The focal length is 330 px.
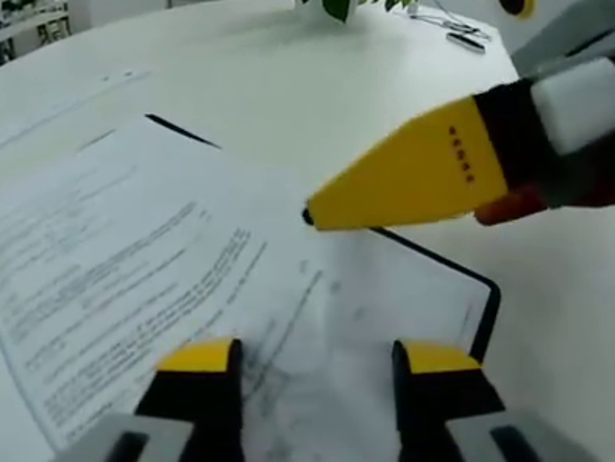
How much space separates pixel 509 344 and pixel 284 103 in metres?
0.276

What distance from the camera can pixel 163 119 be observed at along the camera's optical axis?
0.887ft

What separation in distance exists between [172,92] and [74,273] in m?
0.246

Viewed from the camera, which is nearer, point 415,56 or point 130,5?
point 415,56

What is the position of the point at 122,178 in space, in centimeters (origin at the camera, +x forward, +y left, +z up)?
(19.7, 12.6, 3.2)

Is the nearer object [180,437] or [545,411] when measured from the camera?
[180,437]

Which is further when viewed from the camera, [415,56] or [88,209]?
[415,56]

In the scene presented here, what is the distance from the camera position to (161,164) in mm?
212

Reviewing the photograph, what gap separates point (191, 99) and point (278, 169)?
158mm

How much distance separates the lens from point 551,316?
14.8cm

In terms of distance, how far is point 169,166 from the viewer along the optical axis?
0.210 metres

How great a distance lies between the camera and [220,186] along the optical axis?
0.651 feet

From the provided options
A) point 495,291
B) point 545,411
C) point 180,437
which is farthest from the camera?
point 495,291

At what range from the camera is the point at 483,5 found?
1.487 meters

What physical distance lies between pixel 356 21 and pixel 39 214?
2.608ft

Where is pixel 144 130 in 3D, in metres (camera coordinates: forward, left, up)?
(0.245, 0.140, 0.082)

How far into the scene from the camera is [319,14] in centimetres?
59.5

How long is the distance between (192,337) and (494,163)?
0.413 feet

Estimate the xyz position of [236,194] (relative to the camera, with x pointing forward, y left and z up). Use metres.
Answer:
(0.194, 0.043, 0.022)

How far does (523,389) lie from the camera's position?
12.0 cm

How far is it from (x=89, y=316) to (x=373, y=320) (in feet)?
0.428

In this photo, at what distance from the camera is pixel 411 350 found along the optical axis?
11.1 centimetres

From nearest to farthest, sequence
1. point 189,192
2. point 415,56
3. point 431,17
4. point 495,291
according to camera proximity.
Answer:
1. point 495,291
2. point 189,192
3. point 415,56
4. point 431,17
